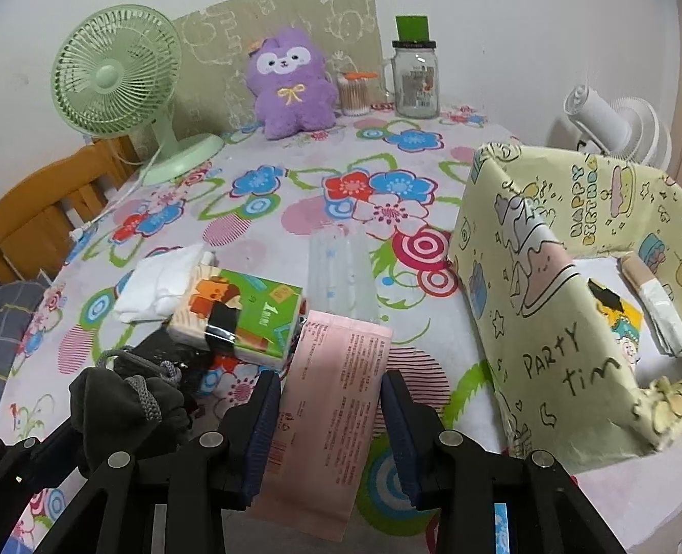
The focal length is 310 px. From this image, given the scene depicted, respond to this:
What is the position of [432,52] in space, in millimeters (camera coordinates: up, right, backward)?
(367, 150, -399)

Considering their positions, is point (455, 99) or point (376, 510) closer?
point (376, 510)

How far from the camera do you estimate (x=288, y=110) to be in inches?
17.66

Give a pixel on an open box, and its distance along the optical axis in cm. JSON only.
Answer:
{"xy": [562, 338], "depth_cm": 8.4}

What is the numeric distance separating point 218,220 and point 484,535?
343 mm

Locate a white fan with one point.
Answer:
(608, 119)

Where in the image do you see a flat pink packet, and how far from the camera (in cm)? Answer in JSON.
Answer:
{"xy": [332, 410], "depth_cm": 11.3}

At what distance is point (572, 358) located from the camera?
7.8 cm

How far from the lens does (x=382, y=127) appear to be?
461 mm

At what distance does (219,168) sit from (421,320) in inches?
15.36

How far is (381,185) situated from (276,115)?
25.6 cm

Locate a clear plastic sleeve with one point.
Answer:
[343,277]

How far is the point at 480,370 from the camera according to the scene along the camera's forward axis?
16.6 centimetres

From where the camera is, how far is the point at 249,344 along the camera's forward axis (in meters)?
0.165

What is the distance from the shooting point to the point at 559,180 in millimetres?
154

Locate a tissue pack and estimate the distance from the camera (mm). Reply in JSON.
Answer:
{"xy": [243, 318], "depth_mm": 174}

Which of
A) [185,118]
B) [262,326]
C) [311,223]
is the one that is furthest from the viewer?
[185,118]

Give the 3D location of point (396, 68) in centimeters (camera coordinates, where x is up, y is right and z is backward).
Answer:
(34.4, 9.3, -43.0)

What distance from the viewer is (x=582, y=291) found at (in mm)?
76

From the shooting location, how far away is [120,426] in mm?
87

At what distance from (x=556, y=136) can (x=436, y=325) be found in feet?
2.616

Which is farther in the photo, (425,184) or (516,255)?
(425,184)
